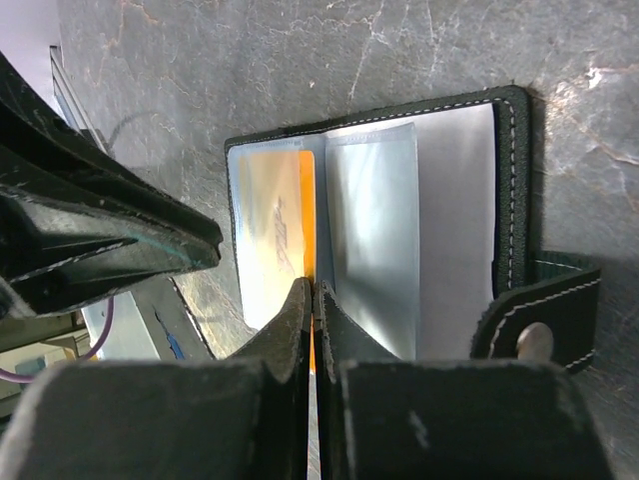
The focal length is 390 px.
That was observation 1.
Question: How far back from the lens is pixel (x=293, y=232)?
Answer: Approx. 16.0 cm.

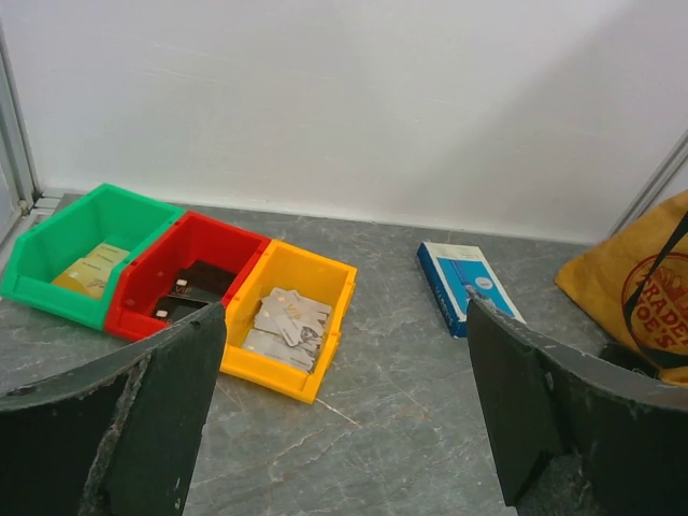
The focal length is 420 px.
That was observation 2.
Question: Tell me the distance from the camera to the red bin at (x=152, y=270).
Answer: Approx. 49.9 cm.

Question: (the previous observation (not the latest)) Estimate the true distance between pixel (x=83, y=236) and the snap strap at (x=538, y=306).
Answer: Approx. 16.2 cm.

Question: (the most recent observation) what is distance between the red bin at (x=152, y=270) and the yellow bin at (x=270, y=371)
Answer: Approx. 19.2 cm.

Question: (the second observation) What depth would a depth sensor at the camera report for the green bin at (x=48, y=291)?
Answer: Approx. 45.1 cm.

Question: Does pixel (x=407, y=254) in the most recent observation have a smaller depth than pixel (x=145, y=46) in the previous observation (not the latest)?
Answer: No.

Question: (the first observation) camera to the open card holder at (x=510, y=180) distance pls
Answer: Approx. 9.8 cm.

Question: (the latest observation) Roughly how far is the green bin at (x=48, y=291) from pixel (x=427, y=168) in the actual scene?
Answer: Approx. 61.8 cm.

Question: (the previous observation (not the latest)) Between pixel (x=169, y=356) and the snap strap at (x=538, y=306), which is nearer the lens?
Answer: The snap strap at (x=538, y=306).

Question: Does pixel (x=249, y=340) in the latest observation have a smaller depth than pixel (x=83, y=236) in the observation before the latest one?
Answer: No.

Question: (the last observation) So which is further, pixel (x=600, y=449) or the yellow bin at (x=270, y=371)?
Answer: The yellow bin at (x=270, y=371).

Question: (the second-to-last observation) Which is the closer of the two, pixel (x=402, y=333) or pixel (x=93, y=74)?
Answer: Pixel (x=402, y=333).

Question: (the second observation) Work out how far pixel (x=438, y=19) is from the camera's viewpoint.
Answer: Approx. 63.2 cm.

